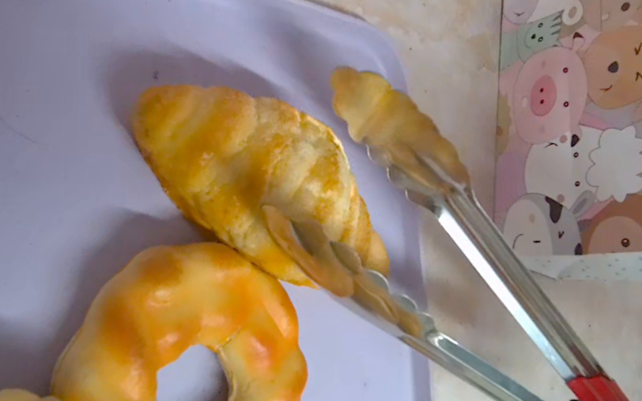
quick q: point (x=71, y=241) under 10 inches from the cam? Yes or no?
=> Yes
Tell me if the fake bread at (x=239, y=146) is beyond 20 inches from the camera. Yes or no?
=> No
Find the depth of point (x=572, y=111). [inches]
=> Approximately 14.9 inches
At what distance from the camera does point (x=300, y=22) appear? [inches]
=> Approximately 11.1 inches
How far off is point (x=417, y=393) from whoever took this picture? [inches]
=> Approximately 12.4 inches
Estimate the camera's range to point (x=204, y=365). [inches]
=> Approximately 8.6 inches
From where this photo was taken, how far away is point (x=466, y=391)? [inches]
=> Approximately 14.2 inches
